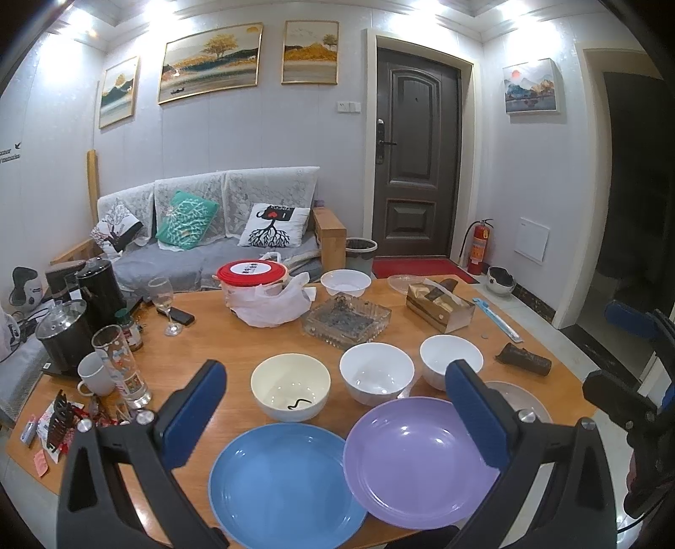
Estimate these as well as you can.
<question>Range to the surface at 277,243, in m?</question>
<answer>1.47 meters</answer>
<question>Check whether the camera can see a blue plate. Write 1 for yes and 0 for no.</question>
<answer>1</answer>
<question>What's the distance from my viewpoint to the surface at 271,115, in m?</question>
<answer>1.50 meters</answer>
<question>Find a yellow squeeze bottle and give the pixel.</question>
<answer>not visible</answer>
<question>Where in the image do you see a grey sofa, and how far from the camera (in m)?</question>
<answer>165,266, 1.20 meters</answer>
